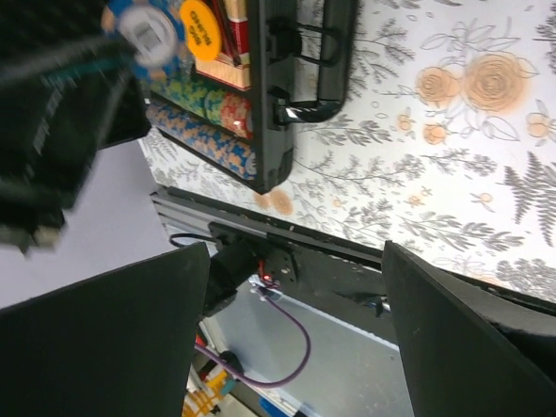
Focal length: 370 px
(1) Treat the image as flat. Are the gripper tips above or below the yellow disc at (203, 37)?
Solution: The gripper tips appear below the yellow disc at (203, 37) in the image.
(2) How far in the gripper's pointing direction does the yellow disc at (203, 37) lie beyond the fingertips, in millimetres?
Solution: It's 224 mm.
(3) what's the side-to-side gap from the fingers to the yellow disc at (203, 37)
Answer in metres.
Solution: From here, 0.075 m left.
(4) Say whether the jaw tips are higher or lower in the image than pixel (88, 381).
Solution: The jaw tips are higher in the image.
